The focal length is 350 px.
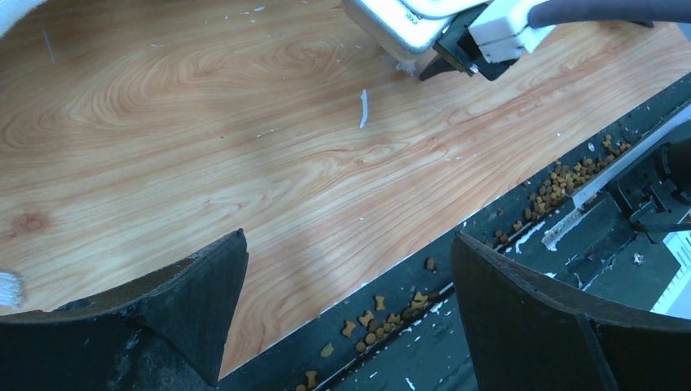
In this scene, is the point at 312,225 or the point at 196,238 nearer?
the point at 196,238

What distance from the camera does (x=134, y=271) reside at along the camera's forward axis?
18.3 centimetres

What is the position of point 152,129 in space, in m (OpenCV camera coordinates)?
(-0.118, -0.041, 0.207)

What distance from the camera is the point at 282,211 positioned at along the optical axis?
22.0cm

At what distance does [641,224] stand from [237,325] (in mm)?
363

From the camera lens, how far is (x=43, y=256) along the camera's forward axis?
0.171 meters

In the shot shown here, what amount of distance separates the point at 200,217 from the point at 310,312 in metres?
0.085

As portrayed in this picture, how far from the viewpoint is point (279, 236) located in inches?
8.44

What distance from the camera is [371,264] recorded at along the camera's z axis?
0.230 meters

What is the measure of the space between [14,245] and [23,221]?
0.040ft

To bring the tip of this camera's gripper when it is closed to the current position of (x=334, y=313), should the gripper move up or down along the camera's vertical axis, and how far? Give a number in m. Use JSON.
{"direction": "down", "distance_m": 0.058}

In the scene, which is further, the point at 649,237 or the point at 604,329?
the point at 649,237

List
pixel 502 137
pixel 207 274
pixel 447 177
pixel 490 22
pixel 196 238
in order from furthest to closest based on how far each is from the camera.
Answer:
pixel 502 137
pixel 447 177
pixel 196 238
pixel 490 22
pixel 207 274

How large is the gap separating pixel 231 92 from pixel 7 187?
127 millimetres

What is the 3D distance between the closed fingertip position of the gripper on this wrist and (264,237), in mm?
80

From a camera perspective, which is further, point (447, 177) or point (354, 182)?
point (447, 177)

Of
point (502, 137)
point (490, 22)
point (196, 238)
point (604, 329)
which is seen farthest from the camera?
point (502, 137)

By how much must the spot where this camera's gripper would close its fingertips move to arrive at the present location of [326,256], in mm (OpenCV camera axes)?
(-15, 18, 71)

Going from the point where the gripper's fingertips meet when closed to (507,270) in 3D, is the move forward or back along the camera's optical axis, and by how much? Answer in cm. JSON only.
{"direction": "back", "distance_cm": 4.7}

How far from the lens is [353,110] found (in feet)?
0.857

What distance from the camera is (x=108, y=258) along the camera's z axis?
7.10 inches

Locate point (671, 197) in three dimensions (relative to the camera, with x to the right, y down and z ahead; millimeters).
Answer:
(325, -1, 353)

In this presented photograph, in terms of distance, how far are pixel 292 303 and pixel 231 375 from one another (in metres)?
0.052

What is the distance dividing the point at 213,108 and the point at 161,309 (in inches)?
6.77

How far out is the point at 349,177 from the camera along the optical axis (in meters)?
0.243

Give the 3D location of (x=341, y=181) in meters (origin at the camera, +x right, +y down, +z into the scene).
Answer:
(-0.007, -0.012, 0.240)

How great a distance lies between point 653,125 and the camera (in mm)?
436
